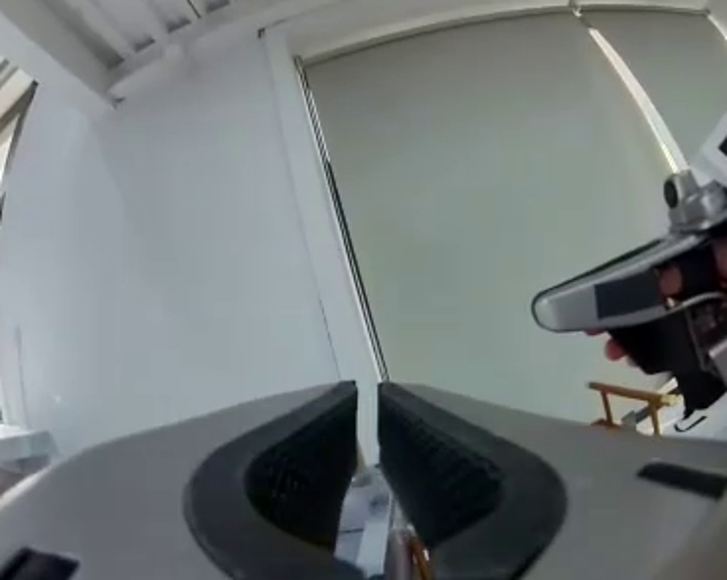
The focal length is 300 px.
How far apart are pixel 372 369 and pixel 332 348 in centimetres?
14.4

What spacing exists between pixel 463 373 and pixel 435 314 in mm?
250

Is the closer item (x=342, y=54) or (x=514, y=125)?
(x=514, y=125)

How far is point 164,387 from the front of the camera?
1076mm

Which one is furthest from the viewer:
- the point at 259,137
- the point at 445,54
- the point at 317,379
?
the point at 445,54

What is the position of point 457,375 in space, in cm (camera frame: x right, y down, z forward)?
(35.2, 33.2, 110.8)

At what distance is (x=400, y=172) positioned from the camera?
1.214 m

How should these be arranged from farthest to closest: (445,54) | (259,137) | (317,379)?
(445,54) > (259,137) > (317,379)

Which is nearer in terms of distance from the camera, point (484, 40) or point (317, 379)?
point (317, 379)

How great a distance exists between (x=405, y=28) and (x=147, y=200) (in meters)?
1.621

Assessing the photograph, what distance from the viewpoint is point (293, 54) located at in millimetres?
1269

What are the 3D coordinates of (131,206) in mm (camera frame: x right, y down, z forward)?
(-1121, -365, 1184)

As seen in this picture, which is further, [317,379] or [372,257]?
[372,257]

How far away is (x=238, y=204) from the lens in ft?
3.566

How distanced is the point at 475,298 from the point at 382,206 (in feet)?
1.759

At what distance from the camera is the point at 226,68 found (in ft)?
3.881

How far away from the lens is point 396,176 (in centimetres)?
121.6

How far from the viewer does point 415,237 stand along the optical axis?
46.58 inches

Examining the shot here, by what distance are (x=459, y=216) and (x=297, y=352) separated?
82.0cm

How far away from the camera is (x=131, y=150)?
1221 millimetres

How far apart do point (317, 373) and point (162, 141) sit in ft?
4.323

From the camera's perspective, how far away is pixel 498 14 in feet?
3.899

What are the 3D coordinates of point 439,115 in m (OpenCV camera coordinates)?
(0.359, -0.807, 1.211)
